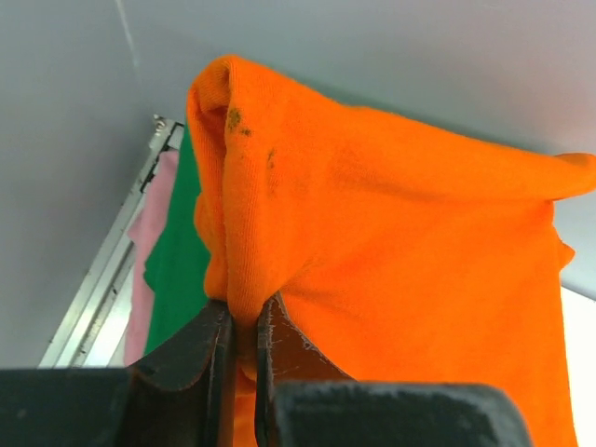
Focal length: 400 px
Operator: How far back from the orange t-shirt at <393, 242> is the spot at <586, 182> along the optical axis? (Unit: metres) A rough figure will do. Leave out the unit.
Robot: 0.03
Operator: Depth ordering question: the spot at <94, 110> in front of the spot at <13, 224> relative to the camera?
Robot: no
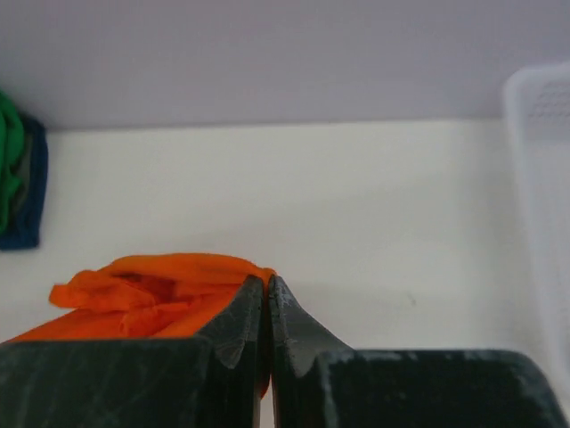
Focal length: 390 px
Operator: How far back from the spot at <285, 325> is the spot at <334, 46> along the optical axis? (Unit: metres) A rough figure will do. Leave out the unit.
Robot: 0.34
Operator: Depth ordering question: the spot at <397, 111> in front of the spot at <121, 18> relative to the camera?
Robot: no
